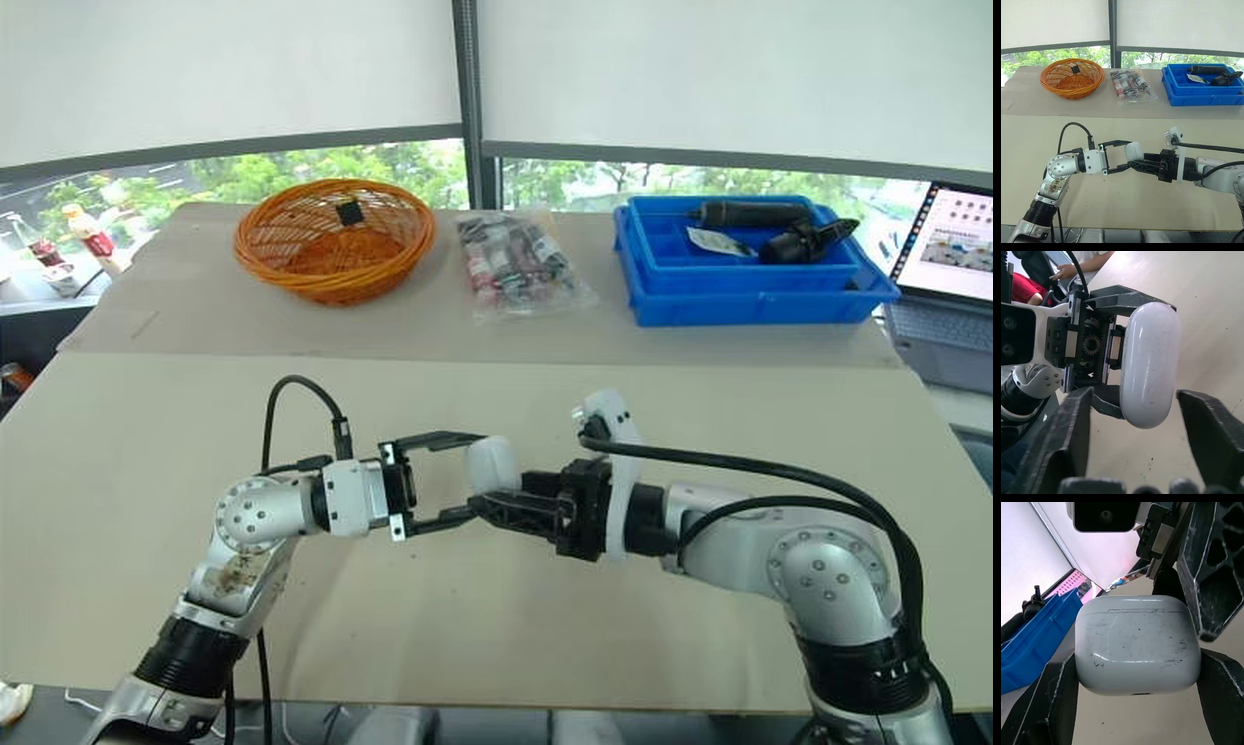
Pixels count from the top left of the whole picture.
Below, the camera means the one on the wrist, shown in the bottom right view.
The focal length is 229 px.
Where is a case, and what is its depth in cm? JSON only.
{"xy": [1137, 644], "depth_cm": 8.5}
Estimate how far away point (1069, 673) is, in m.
0.085
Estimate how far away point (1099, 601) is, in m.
0.096
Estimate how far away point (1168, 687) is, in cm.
8.5
